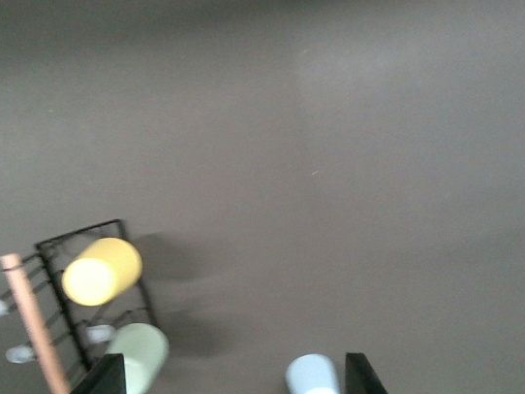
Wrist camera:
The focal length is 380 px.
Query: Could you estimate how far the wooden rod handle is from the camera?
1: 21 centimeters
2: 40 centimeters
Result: 2
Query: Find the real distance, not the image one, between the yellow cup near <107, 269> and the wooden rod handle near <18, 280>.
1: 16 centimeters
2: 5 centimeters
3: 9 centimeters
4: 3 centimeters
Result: 3
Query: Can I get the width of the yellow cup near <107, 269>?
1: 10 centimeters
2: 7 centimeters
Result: 2
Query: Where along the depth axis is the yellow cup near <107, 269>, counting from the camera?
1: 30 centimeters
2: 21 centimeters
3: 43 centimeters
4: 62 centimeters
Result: 3
